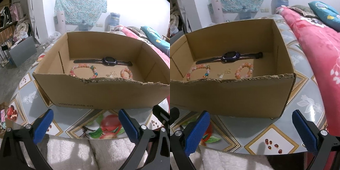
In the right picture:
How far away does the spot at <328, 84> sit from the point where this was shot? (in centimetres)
20.1 centimetres
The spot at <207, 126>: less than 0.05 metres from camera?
no
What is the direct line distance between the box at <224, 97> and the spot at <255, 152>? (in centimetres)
10.7 centimetres
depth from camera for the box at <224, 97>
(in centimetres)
12.9 centimetres
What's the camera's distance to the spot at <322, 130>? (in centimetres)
6.5 centimetres
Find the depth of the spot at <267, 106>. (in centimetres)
14.4 centimetres
